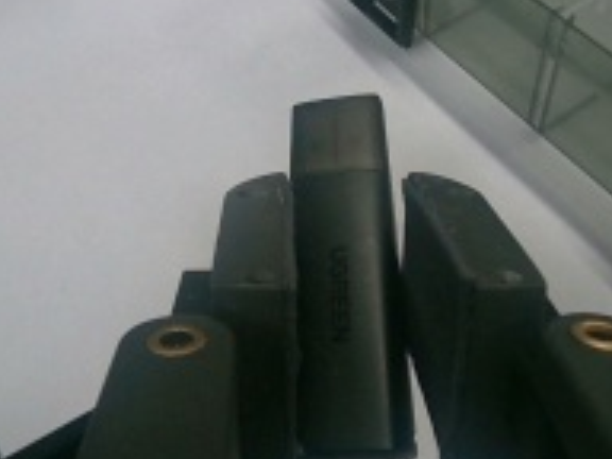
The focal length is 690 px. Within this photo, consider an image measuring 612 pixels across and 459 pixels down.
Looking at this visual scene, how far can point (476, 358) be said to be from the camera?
0.082 meters

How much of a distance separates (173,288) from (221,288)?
10.2cm

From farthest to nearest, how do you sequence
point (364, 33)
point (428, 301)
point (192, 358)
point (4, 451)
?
point (364, 33) → point (4, 451) → point (428, 301) → point (192, 358)

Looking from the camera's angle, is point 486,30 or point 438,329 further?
point 486,30

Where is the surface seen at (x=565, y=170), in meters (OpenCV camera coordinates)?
(0.069, -0.015, 0.184)

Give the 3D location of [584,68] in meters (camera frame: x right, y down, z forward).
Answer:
(0.062, -0.036, 0.156)

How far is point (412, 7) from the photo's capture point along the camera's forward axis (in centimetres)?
19.8

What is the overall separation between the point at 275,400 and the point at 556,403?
0.107 ft

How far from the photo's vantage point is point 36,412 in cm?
16.6

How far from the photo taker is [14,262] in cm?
19.0

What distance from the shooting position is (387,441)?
3.66 inches

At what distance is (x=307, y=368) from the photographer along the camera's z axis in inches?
3.90

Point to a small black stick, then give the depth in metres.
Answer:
(345, 275), 0.105 metres

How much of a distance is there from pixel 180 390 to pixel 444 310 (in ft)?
0.118

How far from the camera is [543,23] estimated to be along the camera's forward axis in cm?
16.0

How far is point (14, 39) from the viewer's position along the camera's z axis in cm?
23.8

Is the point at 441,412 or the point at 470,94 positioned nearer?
the point at 441,412

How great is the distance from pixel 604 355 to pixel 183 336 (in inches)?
1.78
